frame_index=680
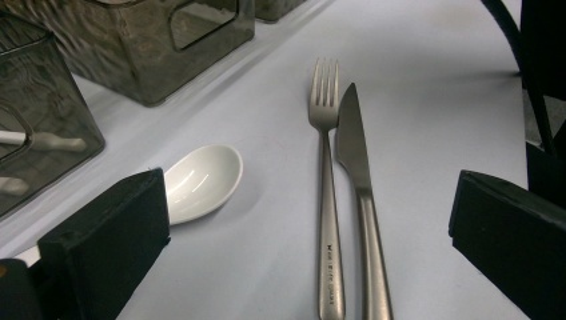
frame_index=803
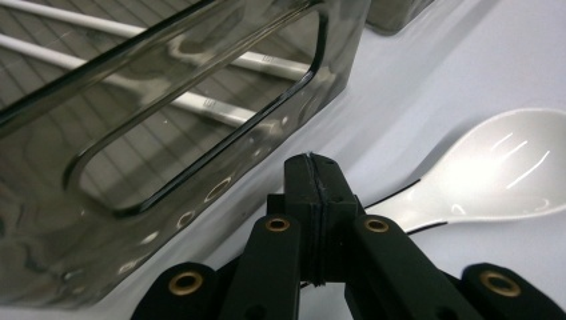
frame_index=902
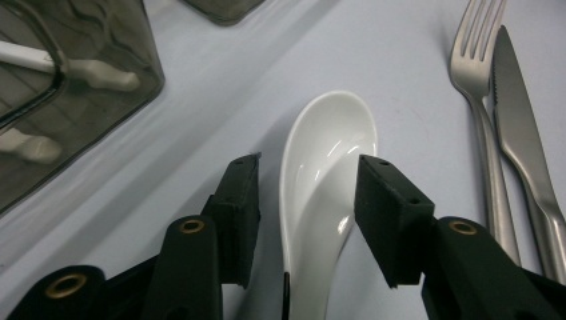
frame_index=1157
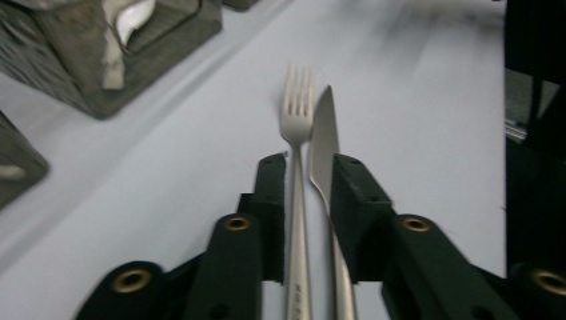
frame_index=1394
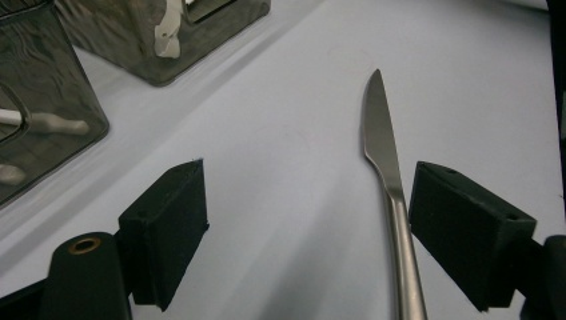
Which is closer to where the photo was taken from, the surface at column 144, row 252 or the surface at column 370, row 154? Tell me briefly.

The surface at column 144, row 252, I think.

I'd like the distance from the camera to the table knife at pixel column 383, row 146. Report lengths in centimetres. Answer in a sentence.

It's roughly 18.7 cm from the lens.

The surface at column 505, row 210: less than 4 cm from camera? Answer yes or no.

No

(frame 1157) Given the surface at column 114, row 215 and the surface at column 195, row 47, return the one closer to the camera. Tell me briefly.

Should be the surface at column 114, row 215.

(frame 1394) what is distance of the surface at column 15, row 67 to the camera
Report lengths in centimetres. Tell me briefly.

Maybe 11.9 cm.

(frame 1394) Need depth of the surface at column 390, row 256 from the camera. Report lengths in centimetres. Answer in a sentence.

I'd say 14.7 cm.

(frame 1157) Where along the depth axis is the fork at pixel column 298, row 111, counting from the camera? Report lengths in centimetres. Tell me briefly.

Estimated at 22.2 cm.

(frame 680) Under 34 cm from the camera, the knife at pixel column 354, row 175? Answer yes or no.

Yes

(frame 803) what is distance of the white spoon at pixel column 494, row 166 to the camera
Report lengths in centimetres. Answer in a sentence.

I'd estimate 12.9 cm.

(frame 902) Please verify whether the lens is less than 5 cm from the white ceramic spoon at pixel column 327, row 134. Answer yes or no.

No

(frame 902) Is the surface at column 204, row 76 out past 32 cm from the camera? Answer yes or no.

No

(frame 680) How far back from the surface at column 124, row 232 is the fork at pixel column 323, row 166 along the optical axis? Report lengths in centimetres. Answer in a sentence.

The fork at pixel column 323, row 166 is 12.5 cm farther back.

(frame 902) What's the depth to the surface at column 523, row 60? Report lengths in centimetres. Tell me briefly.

Approximately 17.3 cm.

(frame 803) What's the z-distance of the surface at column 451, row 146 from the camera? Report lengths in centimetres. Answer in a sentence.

The depth is 13.5 cm.

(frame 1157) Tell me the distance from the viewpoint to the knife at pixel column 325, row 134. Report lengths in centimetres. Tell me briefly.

Roughly 20.7 cm.

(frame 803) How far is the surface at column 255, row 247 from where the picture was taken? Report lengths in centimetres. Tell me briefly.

Approximately 6.3 cm.

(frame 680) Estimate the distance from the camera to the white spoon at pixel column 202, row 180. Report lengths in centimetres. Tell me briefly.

Maybe 18.3 cm.

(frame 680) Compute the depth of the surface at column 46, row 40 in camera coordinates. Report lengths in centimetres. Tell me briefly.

14.1 cm, roughly.

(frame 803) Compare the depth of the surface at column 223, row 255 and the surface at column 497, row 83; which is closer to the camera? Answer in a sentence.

It looks like the surface at column 223, row 255 is nearer.

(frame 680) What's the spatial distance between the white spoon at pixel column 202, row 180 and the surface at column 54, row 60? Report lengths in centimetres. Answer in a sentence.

I get 9.9 cm.

